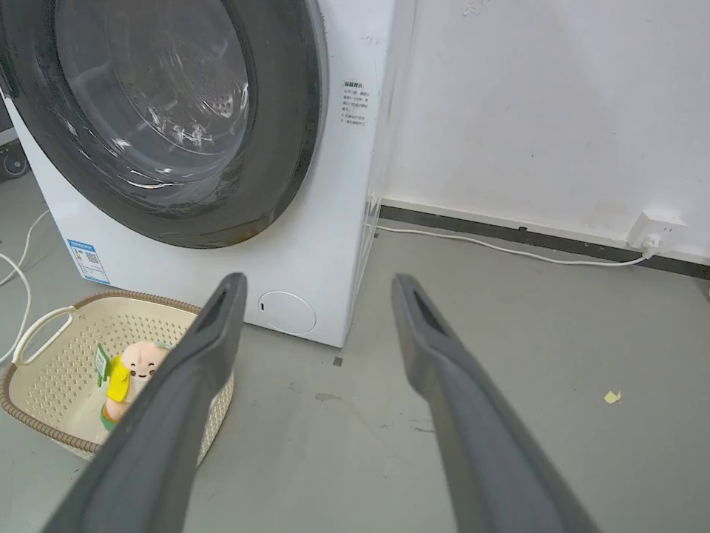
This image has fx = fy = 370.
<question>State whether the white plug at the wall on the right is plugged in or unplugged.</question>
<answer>It is plugged into the wall socket.</answer>
<question>Compute the depth of the plush toy located at (133,366) in camera coordinates. Use a full sentence.</question>
<answer>The camera sees the plush toy located at (133,366) at a depth of 47.4 cm.</answer>
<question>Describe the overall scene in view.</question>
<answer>A white front-loading washing machine stands on a grey floor near a white wall, with a cream basket holding a small toy in front of it. A white cord runs along the base of the wall to a socket on the right. Two grey gripper fingers reach in from the bottom.</answer>
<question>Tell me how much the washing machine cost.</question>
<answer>Can't tell from the photo.</answer>
<question>Camera distance of the spot at pixel (632,164)? Use a full sentence.</question>
<answer>The distance from the camera to the spot at pixel (632,164) is 90.9 cm.</answer>
